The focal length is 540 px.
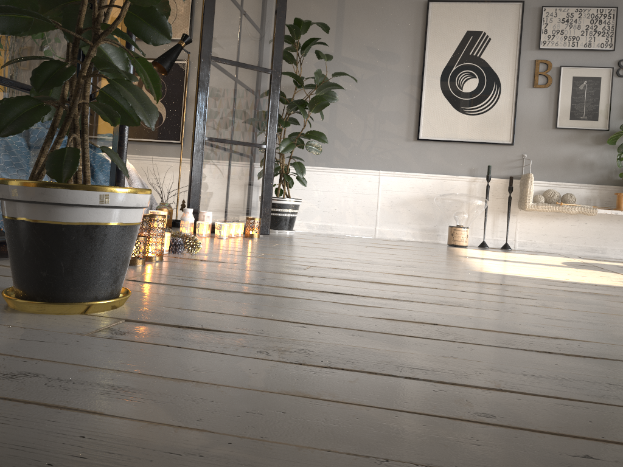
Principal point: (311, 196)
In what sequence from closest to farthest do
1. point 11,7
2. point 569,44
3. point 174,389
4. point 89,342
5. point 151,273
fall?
point 174,389
point 89,342
point 11,7
point 151,273
point 569,44

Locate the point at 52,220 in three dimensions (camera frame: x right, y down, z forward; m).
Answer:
(-0.57, 0.05, 1.18)

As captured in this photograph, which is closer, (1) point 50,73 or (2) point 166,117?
(1) point 50,73

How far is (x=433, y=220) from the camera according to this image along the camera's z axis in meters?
4.72

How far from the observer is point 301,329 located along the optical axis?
1243 mm

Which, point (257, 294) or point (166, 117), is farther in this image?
point (166, 117)

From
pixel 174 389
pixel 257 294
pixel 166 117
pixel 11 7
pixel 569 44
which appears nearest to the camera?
pixel 174 389

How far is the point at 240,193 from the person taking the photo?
386 cm

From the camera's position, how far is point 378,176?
189 inches

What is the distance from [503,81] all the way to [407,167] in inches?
42.8

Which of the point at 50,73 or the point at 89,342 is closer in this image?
the point at 89,342

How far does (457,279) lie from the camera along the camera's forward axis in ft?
7.61

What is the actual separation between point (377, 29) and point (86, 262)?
412cm

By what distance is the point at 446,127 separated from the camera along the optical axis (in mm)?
4689

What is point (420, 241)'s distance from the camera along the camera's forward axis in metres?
4.70

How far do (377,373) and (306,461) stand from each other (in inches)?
14.2

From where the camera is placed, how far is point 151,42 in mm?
1338

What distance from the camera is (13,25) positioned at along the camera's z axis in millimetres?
1438

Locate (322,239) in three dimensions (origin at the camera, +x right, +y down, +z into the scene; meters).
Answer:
(0.08, 0.32, 4.11)

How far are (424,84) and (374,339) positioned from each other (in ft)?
12.6

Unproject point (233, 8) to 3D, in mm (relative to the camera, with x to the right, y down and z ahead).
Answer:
(-544, -1322, 3773)

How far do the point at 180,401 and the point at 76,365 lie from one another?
0.76ft

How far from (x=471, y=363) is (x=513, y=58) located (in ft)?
13.5
